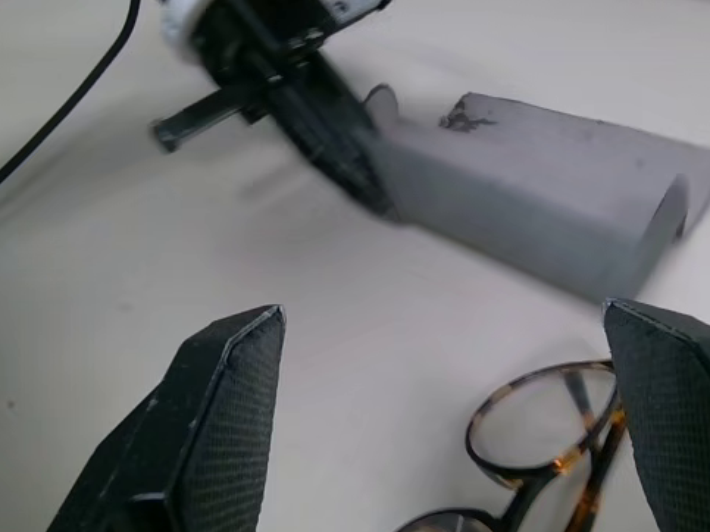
> i need the depth for point x=255, y=84
Roughly is fine.
About 0.27 metres
> i need the depth for point x=312, y=112
Roughly is fine.
About 0.27 metres
> i need the depth for point x=282, y=91
Roughly is fine.
About 0.27 metres
> i need the depth for point x=25, y=206
Roughly is fine.
About 0.33 metres
> i need the depth for point x=597, y=429
Roughly is fine.
About 0.18 metres
> i need the depth for point x=640, y=360
Roughly is fine.
About 0.09 metres
> Estimate the camera's range to point x=512, y=265. Roughly is fine.
About 0.24 metres
> Find the real distance, not the image one, between point x=640, y=360 and point x=255, y=84. Roughly is fine.
About 0.22 metres
